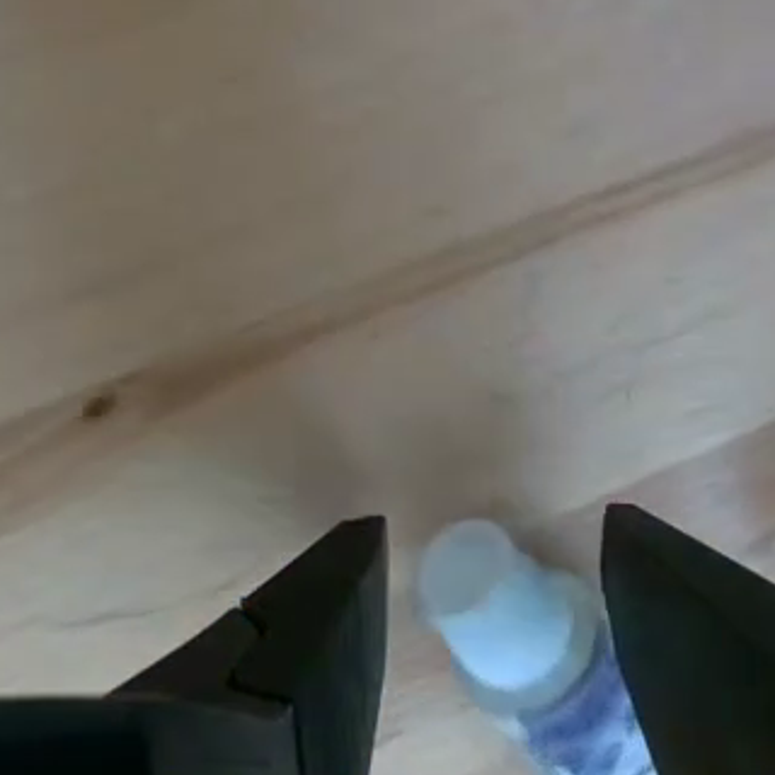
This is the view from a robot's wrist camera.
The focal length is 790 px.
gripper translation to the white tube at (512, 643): right: 3 millimeters / down: 17 millimeters / back: 3 millimeters
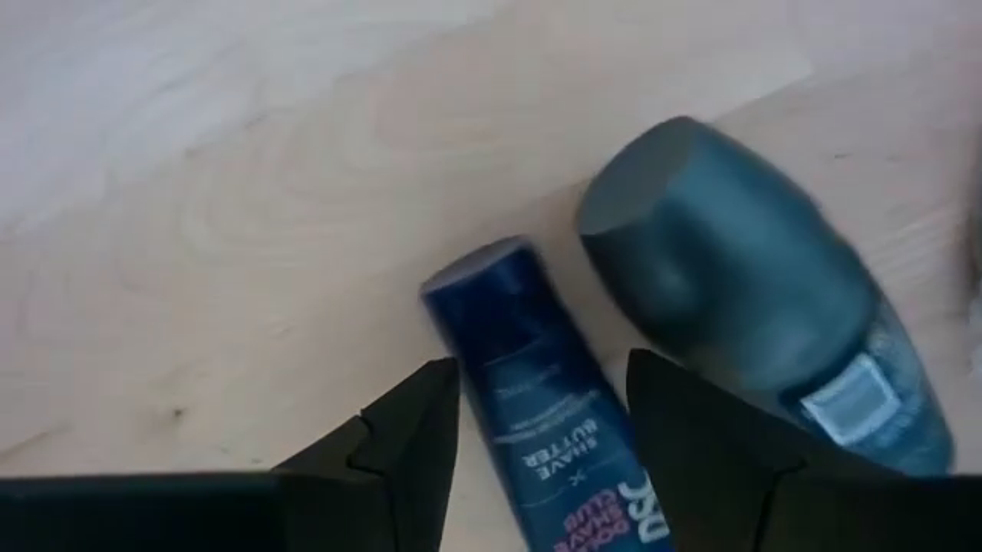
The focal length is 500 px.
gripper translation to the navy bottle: left: 2 millimeters / down: 5 millimeters / back: 1 millimeter
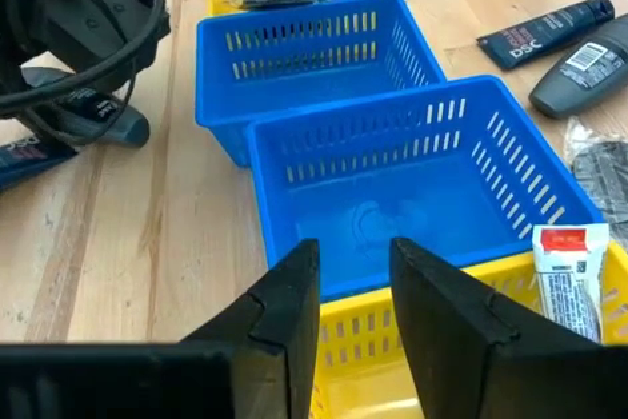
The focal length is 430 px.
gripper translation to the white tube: right: 94 millimeters / down: 42 millimeters / forward: 53 millimeters
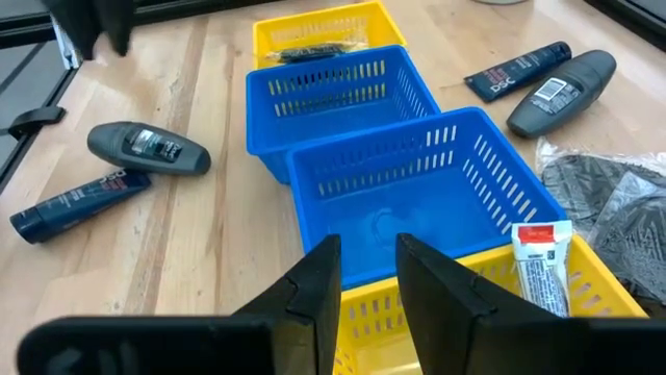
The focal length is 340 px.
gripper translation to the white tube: right: 96 millimeters / down: 45 millimeters / forward: 50 millimeters
